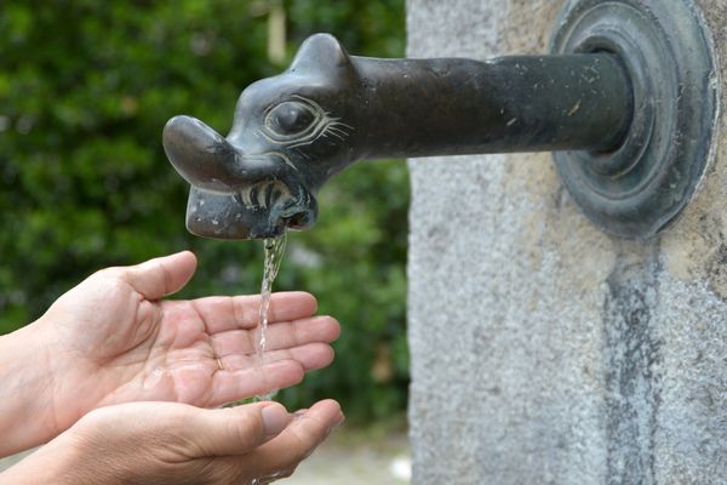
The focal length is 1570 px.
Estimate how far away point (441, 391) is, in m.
1.274
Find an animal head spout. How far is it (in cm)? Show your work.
Location: (268, 148)
Edge pixels: (190, 230), (350, 58)
Apparent size = √((350 − 190)² + (230 − 58)²) = 235 px
Physical size ≈ 13.7 cm
Distance = focal length × physical size ÷ apparent size = 1570 × 13.7 ÷ 235 = 91.5 cm
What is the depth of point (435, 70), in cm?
95.0
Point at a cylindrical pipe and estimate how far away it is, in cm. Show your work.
Location: (492, 104)
Edge pixels: (359, 109), (633, 102)
Apparent size = √((633 − 359)² + (109 − 102)²) = 274 px
Physical size ≈ 16.9 cm
Distance = focal length × physical size ÷ apparent size = 1570 × 16.9 ÷ 274 = 96.8 cm
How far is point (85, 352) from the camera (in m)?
1.200
